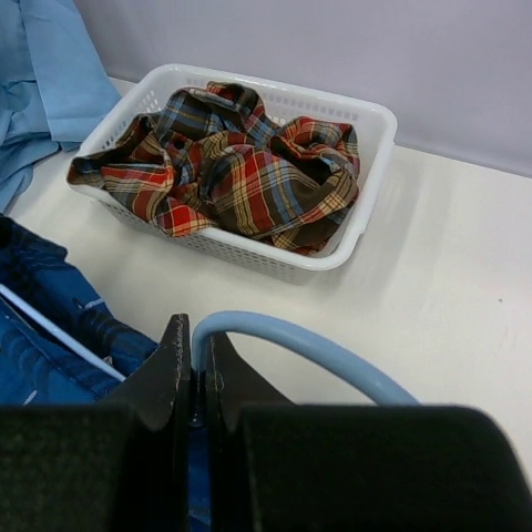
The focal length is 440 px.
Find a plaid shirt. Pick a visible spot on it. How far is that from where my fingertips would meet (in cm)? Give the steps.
Where the fingertips would meet: pixel (198, 327), depth ≈ 14.9 cm
Plaid shirt: pixel (203, 163), depth ≈ 52.7 cm
Forward = object depth - fingertip depth = 52.7 - 14.9 = 37.8 cm
Right of the fingertips ≈ 0.1 cm
Down from the fingertips ≈ -15.0 cm
Straight-line distance = sqrt(forward^2 + right^2 + down^2) = sqrt(37.8^2 + 0.1^2 + (-15.0)^2) = 40.7 cm
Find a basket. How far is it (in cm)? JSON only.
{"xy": [286, 102], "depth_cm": 57.7}
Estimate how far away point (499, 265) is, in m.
0.52
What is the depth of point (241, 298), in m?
0.53
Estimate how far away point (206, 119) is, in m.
0.51
